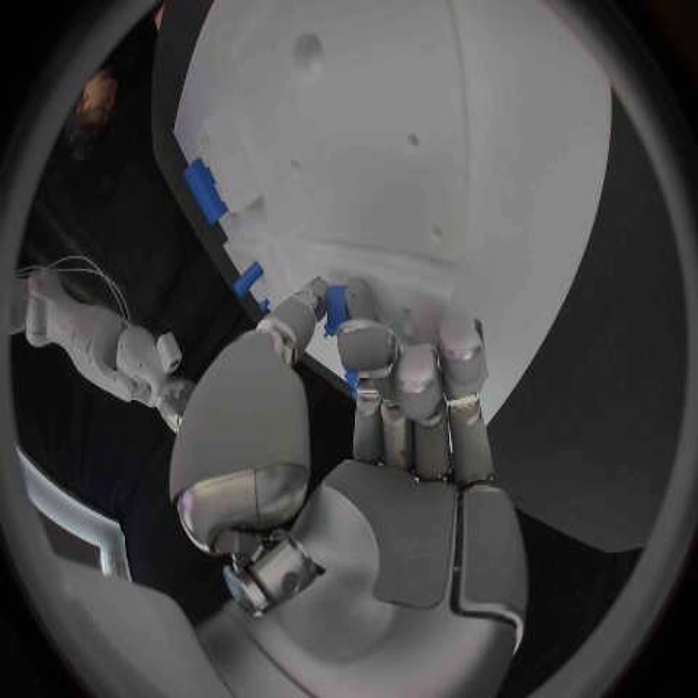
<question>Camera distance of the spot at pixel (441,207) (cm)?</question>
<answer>6.6 cm from the camera.</answer>
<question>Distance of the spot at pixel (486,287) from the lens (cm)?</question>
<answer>8.1 cm or so.</answer>
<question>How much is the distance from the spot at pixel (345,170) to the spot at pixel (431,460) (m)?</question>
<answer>approx 0.117 m</answer>
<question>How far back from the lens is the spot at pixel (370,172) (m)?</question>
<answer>About 0.073 m.</answer>
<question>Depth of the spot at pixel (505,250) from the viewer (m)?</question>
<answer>It's about 0.065 m away.</answer>
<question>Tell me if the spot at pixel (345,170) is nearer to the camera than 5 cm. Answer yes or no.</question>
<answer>No.</answer>
